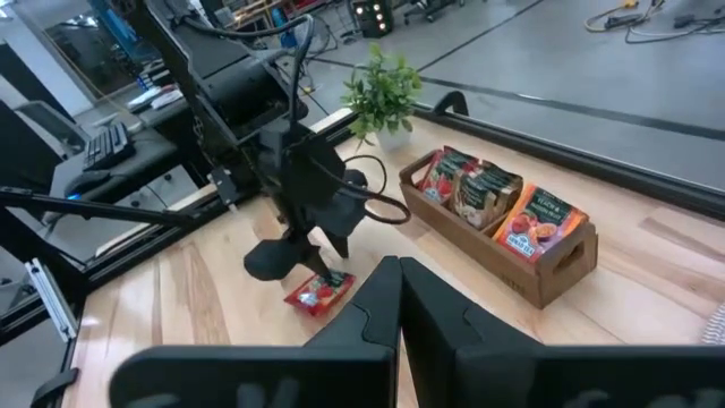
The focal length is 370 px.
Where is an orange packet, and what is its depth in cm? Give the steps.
Position in the image: (542, 220)
Edge pixels: (521, 257), (557, 199)
Size in pixels = sqrt((557 - 521)^2 + (257 - 199)^2) = 68 px
Physical size: about 6.7 cm
Distance from the camera = focal length * physical size / size in pixels = 370 * 6.7 / 68 = 36.5 cm
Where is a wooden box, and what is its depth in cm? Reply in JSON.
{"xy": [542, 279], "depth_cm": 33.6}
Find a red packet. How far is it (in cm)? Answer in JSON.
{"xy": [315, 296], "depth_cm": 47.0}
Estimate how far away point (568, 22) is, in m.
3.229
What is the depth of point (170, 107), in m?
1.014
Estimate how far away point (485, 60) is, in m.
3.210
